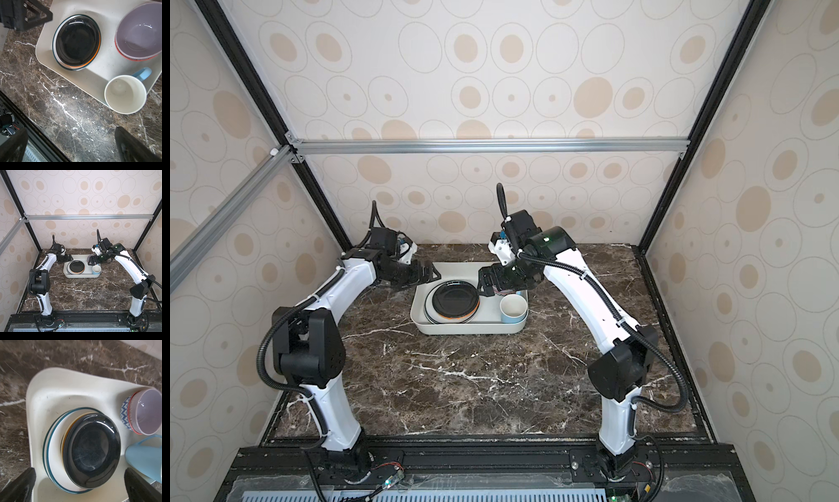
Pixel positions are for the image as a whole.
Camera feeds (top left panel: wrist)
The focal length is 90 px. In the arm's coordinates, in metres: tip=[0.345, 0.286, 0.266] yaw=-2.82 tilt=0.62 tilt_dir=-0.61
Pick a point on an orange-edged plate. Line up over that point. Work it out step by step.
Orange-edged plate: at (82, 66)
Where the gripper would land: (97, 96)
Error right in the image ≈ -0.047 m
Error up in the image ≈ 0.099 m
Image right, in the arm's axes = (cos(yaw), sin(yaw)) = (cos(-2.82), sin(-2.82)) = (-0.949, -0.316)
Image up, in the arm's axes = (-sin(yaw), cos(yaw)) = (0.316, -0.949)
Move = error right · image right + error up · image up = -0.047 · (-0.949, -0.316) + 0.099 · (0.316, -0.949) = (0.076, -0.079) m
Target = tip + move = (0.345, 0.286) + (0.076, -0.079) = (0.421, 0.207) m
Length of the move = √(0.076² + (-0.079)²) = 0.110 m
Lined up to begin with (within 0.02 m)? 0.110 ≥ 0.02, so no
